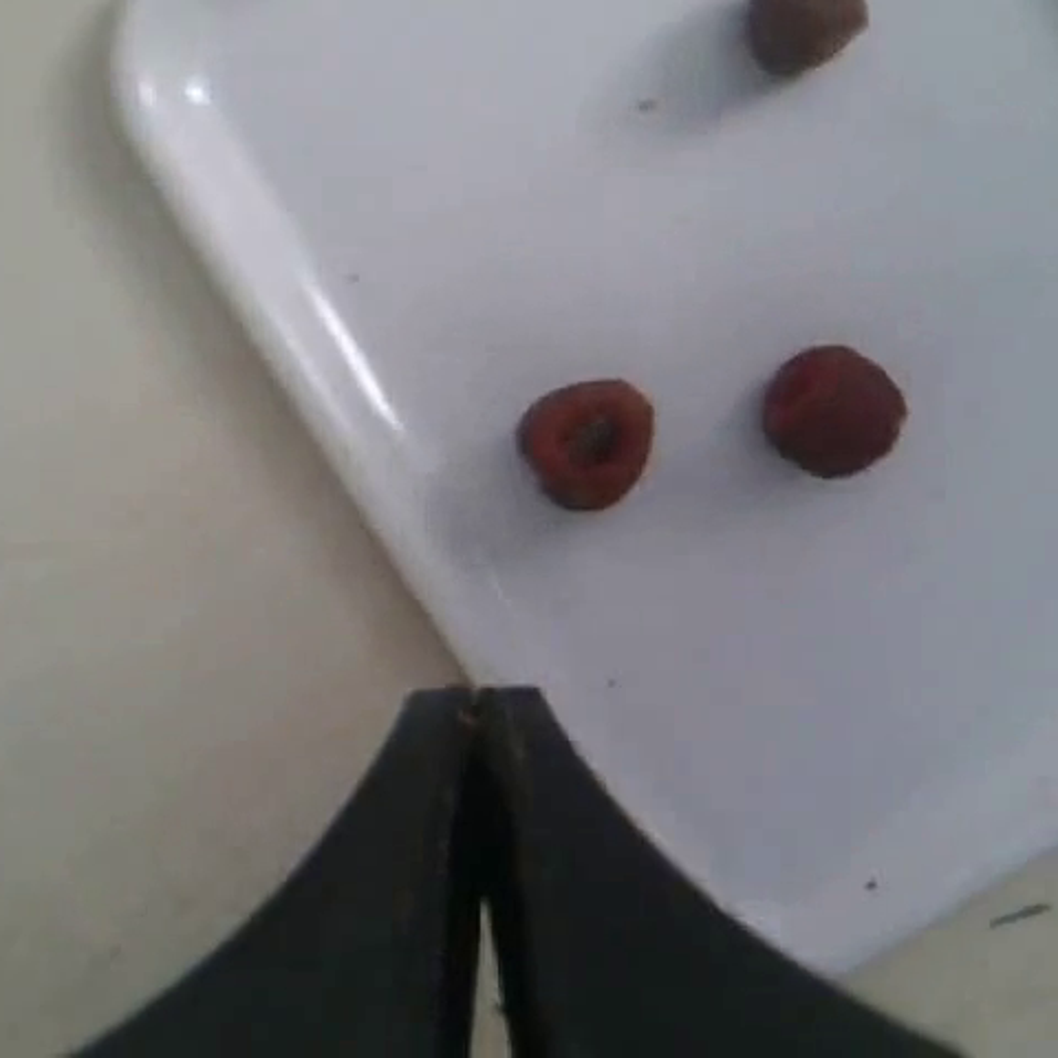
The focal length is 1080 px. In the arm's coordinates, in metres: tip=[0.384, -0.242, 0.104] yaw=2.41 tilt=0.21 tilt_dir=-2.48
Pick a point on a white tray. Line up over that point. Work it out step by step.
White tray: pixel (862, 693)
Where the gripper would land: (445, 539)
Offset right in the picture ≈ 0.093 m
Offset up in the picture ≈ -0.035 m
Picture right, in the arm's axes = (cos(yaw), sin(yaw)) = (cos(2.41), sin(2.41)) = (-0.744, 0.668)
Picture up, in the arm's axes = (-sin(yaw), cos(yaw)) = (-0.668, -0.744)
Move = offset right × picture right + offset up × picture up = 0.093 × (-0.744, 0.668) + (-0.035) × (-0.668, -0.744) = (-0.046, 0.088) m
New position = tip + move = (0.384, -0.242) + (-0.046, 0.088) = (0.338, -0.154) m
Distance to move = √((-0.046)² + 0.088²) = 0.099 m
Lined up before moving (within 0.02 m)? 0.099 ≥ 0.02, so no
